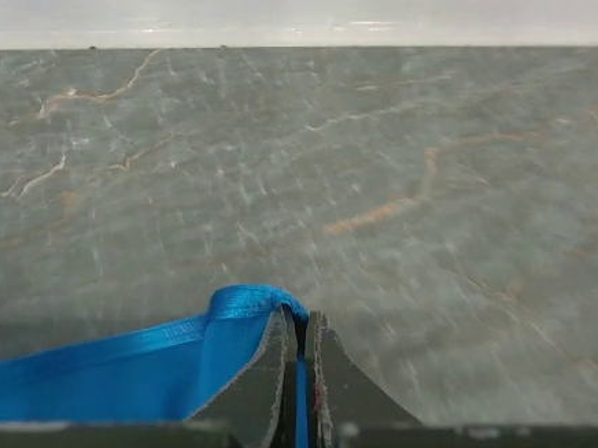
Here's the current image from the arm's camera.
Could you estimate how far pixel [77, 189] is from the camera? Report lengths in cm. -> 39.2 cm.
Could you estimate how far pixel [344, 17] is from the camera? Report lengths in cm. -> 44.0 cm.
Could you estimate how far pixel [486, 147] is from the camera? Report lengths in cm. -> 41.5 cm.
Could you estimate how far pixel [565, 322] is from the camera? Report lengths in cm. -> 35.8 cm.
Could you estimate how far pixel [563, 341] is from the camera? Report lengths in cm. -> 35.2 cm.
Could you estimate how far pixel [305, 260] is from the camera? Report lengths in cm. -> 37.3 cm.
